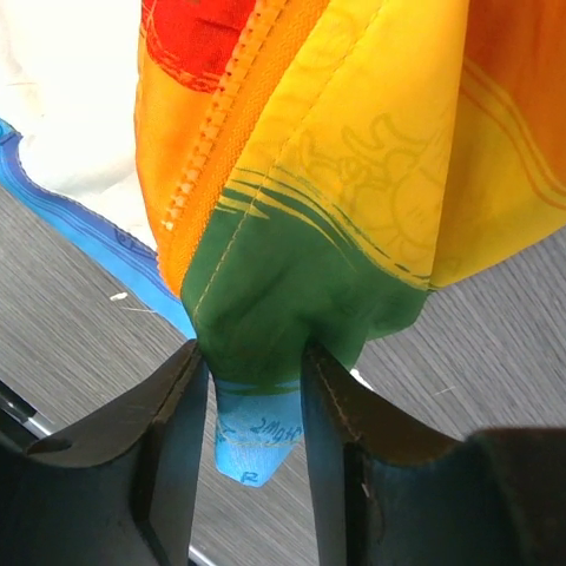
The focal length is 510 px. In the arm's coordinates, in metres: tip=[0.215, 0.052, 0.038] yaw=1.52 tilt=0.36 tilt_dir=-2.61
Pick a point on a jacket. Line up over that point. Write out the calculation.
Jacket: pixel (300, 295)
Where the gripper would land: (251, 351)
Gap right in the picture ≈ 0.015 m
Gap up in the picture ≈ 0.032 m
Picture right, in the arm's axes = (cos(yaw), sin(yaw)) = (cos(1.52), sin(1.52)) = (0.051, 0.999)
Picture up, in the arm's axes = (-sin(yaw), cos(yaw)) = (-0.999, 0.051)
Move = gap right × picture right + gap up × picture up = 0.015 × (0.051, 0.999) + 0.032 × (-0.999, 0.051) = (-0.031, 0.017) m
Target = tip + move = (0.215, 0.052) + (-0.031, 0.017) = (0.184, 0.069) m
Distance to move = √((-0.031)² + 0.017²) = 0.035 m
Lined up already (within 0.02 m)? 0.035 ≥ 0.02, so no
